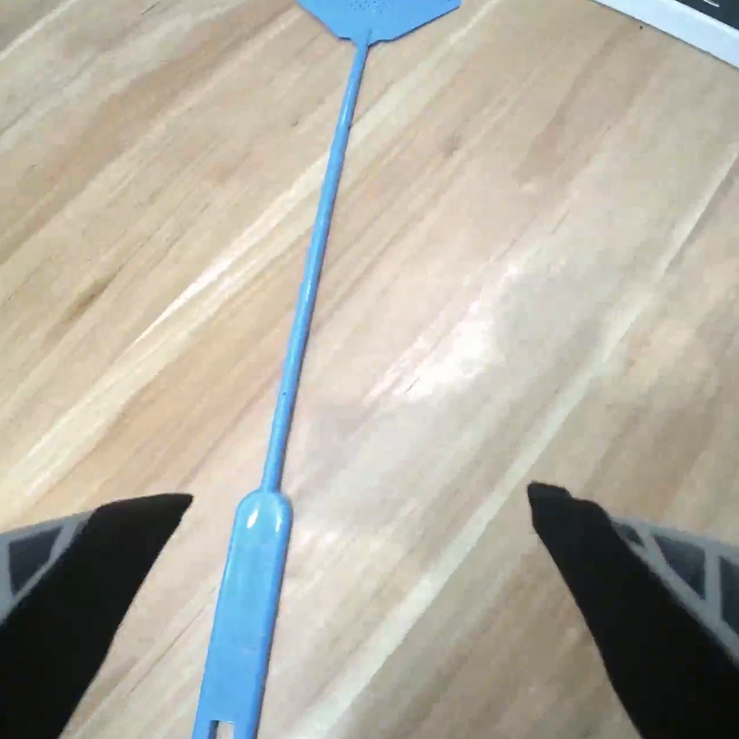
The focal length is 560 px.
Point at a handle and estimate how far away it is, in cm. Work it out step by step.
Pixel: (234, 681)
Opposite edges: (209, 645), (269, 655)
Size in pixels = sqrt((269 - 209)^2 + (655 - 645)^2) = 61 px
True size: about 2.3 cm
Distance = focal length * true size / size in pixels = 560 * 2.3 / 61 = 21.1 cm
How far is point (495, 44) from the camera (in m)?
0.311
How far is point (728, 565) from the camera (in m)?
0.074
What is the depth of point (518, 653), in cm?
19.1
